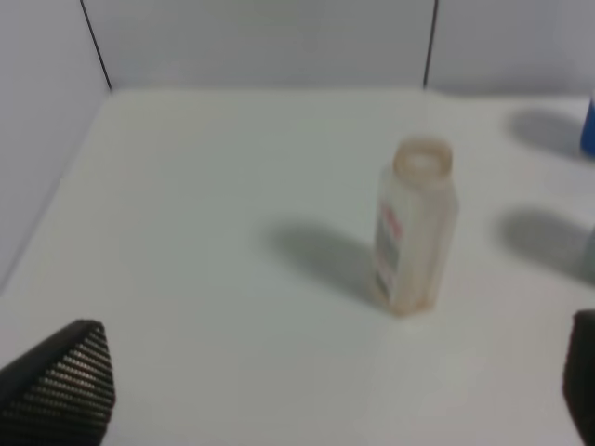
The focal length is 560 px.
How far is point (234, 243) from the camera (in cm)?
50.0
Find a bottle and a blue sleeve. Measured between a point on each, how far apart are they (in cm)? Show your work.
Bottle: pixel (416, 226), depth ≈ 36.3 cm
Blue sleeve: pixel (588, 125), depth ≈ 58.2 cm
Difference in the image plane ≈ 24.2 cm
Depth difference = 58.2 - 36.3 = 21.9 cm
Total distance = √(difference in the image plane² + depth difference²) = √(24.2² + 21.9²) = 32.6 cm
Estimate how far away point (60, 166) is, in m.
0.59
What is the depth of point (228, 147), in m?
0.62
